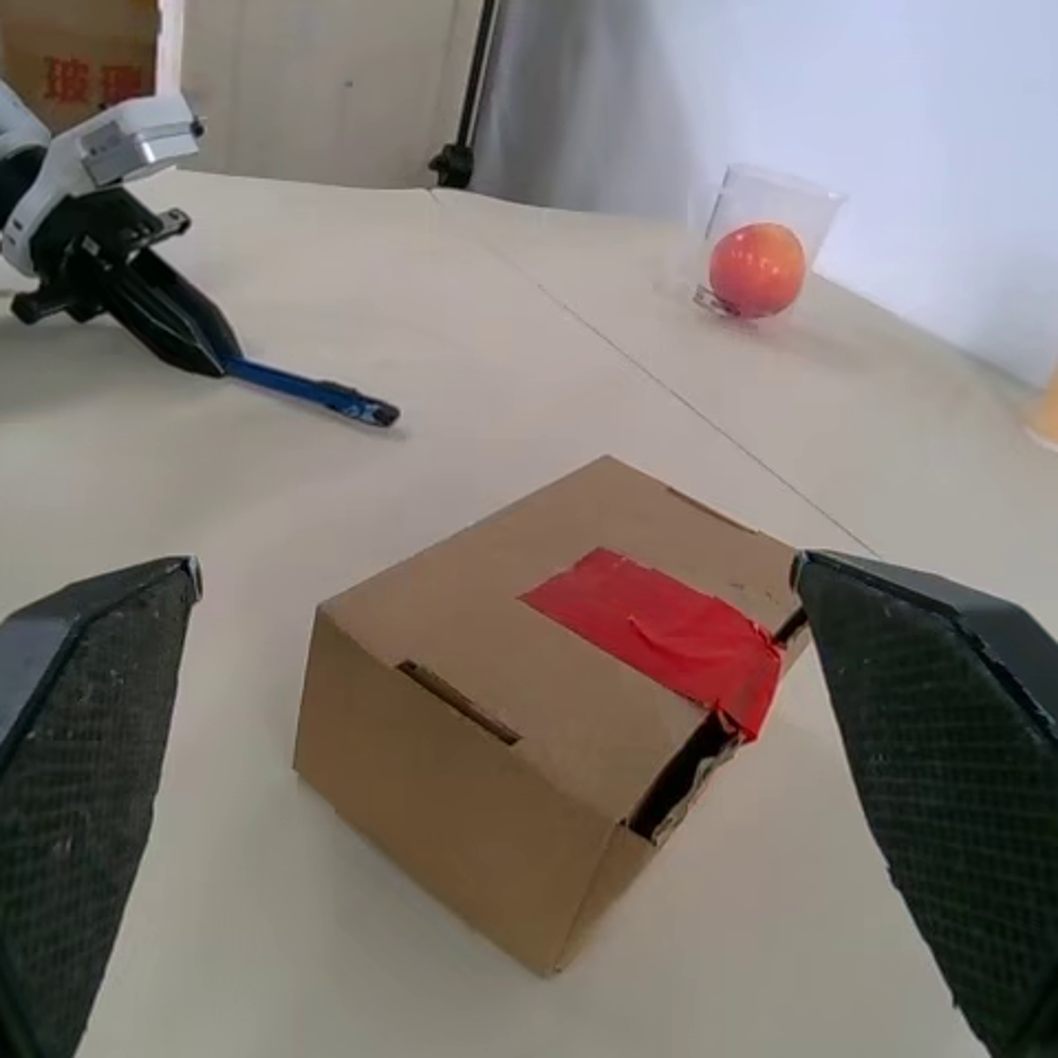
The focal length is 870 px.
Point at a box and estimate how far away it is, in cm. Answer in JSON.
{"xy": [483, 732], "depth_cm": 18.5}
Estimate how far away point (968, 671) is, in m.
0.071
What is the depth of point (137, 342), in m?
0.459
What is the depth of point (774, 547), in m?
0.278
